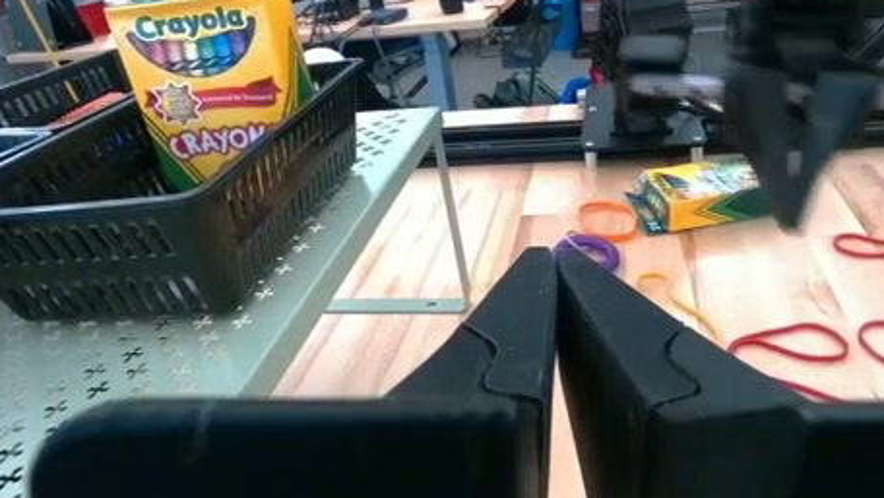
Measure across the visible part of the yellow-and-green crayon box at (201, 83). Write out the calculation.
Real size: about 7.5 cm
Edge pixels: (139, 100), (302, 58)
Apparent size = sqrt((302 - 139)^2 + (100 - 58)^2) = 168 px
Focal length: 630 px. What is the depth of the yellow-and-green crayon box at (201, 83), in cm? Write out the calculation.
Distance from the camera = focal length * real size / apparent size = 630 * 7.5 / 168 = 28.1 cm
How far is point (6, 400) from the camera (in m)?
0.190
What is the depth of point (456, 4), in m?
1.934
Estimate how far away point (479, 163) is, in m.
0.685
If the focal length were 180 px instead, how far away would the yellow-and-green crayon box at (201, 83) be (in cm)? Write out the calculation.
Distance from the camera = focal length * real size / apparent size = 180 * 7.5 / 168 = 8.0 cm
